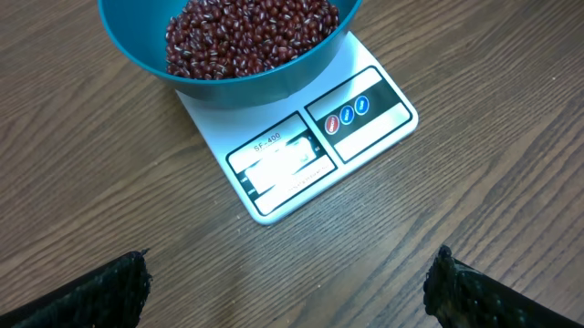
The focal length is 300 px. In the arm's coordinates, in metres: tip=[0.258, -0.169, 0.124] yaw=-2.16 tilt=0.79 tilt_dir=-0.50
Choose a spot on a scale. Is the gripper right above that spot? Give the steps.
Scale: at (288, 145)
Spot straight below the gripper: (306, 268)
Offset right in the image ≈ -0.012 m
Offset up in the image ≈ 0.090 m
Image right, in the arm's axes = (cos(yaw), sin(yaw)) = (cos(-2.16), sin(-2.16)) = (-0.556, -0.831)
Image up, in the arm's axes = (-sin(yaw), cos(yaw)) = (0.831, -0.556)
Move = offset right × image right + offset up × image up = -0.012 × (-0.556, -0.831) + 0.090 × (0.831, -0.556) = (0.081, -0.040) m
New position = tip + move = (0.258, -0.169) + (0.081, -0.040) = (0.339, -0.209) m
Distance to move = √(0.081² + (-0.040)²) = 0.090 m
Lined up (within 0.02 m)? 0.090 ≥ 0.02, so no
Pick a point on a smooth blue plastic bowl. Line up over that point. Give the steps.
Smooth blue plastic bowl: at (134, 18)
Spot straight below the gripper: (306, 268)
Offset right in the image ≈ -0.115 m
Offset up in the image ≈ 0.163 m
Image right, in the arm's axes = (cos(yaw), sin(yaw)) = (cos(-2.16), sin(-2.16)) = (-0.556, -0.831)
Image up, in the arm's axes = (-sin(yaw), cos(yaw)) = (0.831, -0.556)
Move = offset right × image right + offset up × image up = -0.115 × (-0.556, -0.831) + 0.163 × (0.831, -0.556) = (0.199, 0.005) m
New position = tip + move = (0.258, -0.169) + (0.199, 0.005) = (0.457, -0.164) m
Distance to move = √(0.199² + 0.005²) = 0.199 m
Lined up before moving (within 0.02 m)? 0.199 ≥ 0.02, so no
